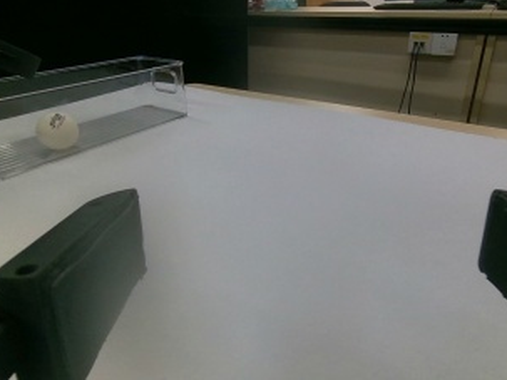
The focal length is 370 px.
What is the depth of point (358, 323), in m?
0.18
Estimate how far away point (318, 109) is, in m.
0.51
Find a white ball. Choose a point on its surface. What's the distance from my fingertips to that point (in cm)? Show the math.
Where the fingertips would meet: at (306, 200), depth ~ 11.2 cm
White ball: at (57, 126), depth ~ 36.7 cm
Ahead = object depth - fingertip depth = 36.7 - 11.2 = 25.5 cm
Right of the fingertips ~ -23.2 cm
Down from the fingertips ~ -6.0 cm
Total distance = sqrt(ahead**2 + right**2 + down**2) = sqrt(25.5**2 + (-23.2)**2 + (-6.0)**2) = 35.0 cm
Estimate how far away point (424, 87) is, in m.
1.47
